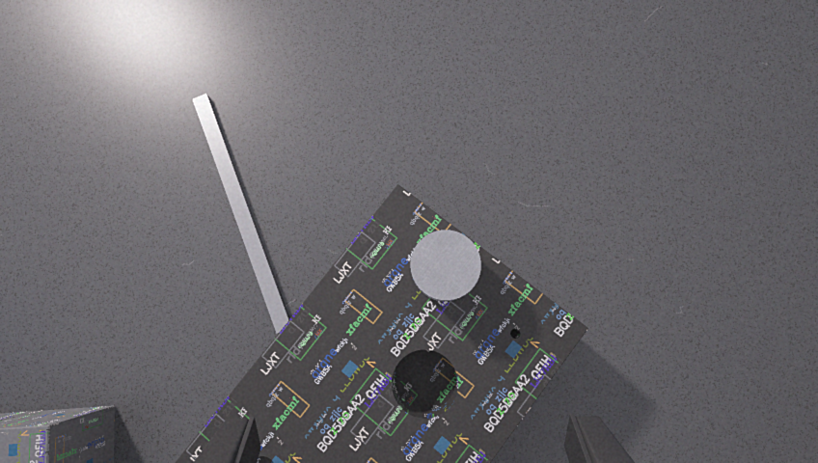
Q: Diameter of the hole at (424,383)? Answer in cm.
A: 3.9 cm
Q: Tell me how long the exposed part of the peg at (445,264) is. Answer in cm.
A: 3.3 cm
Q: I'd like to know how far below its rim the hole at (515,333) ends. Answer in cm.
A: 1.0 cm
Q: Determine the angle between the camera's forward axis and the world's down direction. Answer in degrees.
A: 9°
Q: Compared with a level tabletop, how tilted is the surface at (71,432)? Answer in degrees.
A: 90°
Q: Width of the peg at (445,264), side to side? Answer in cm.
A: 3.8 cm
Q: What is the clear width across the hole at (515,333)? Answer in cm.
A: 0.6 cm
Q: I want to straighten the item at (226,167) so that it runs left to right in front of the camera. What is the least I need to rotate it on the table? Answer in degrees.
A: 68°
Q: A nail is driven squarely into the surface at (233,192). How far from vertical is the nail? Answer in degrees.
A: 0°
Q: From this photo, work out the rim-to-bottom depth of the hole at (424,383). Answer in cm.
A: 2.5 cm
